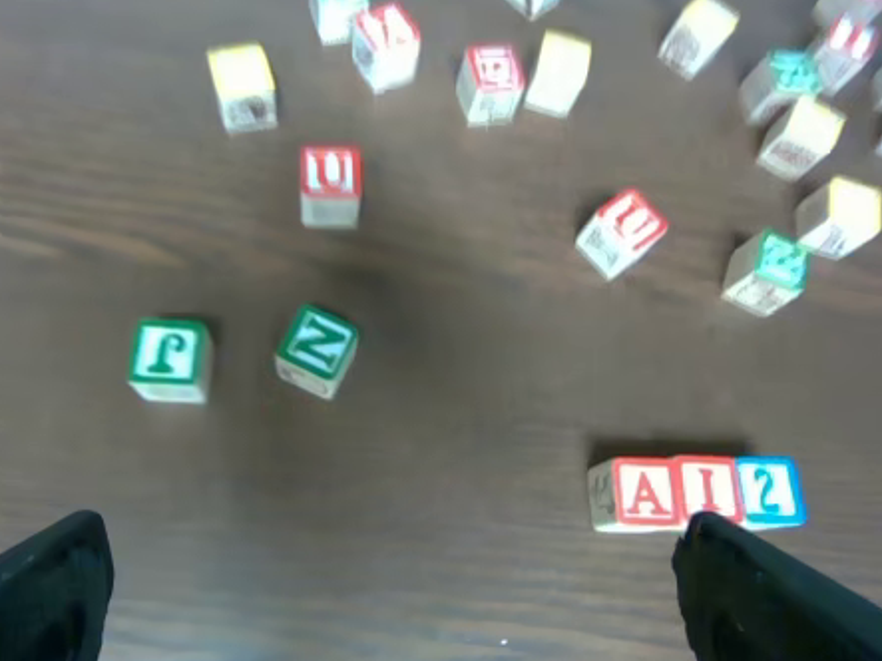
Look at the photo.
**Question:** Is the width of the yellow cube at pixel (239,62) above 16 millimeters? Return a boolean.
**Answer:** True

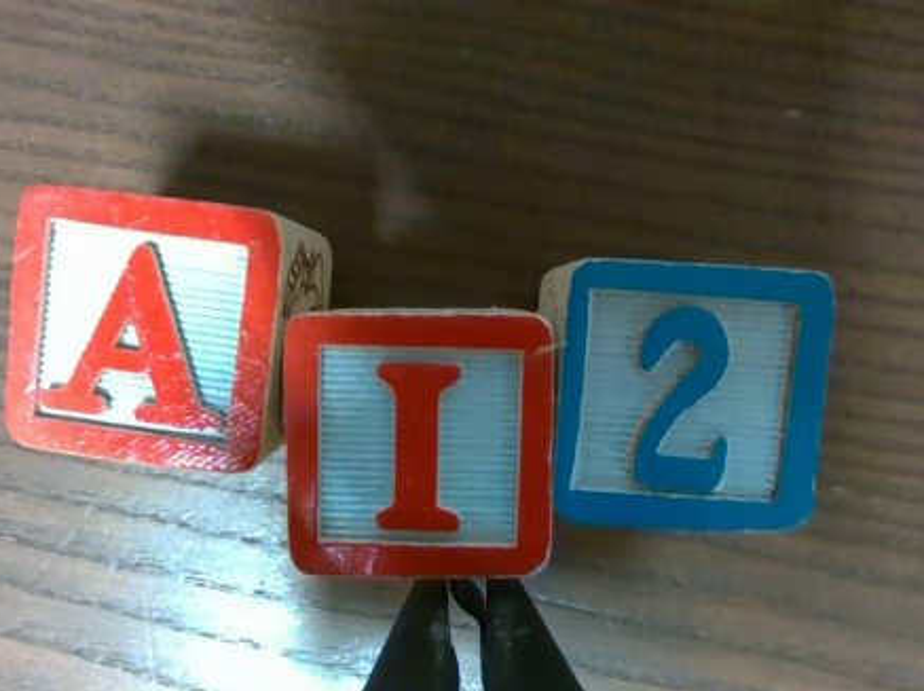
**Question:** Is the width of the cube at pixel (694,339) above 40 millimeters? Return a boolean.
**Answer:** False

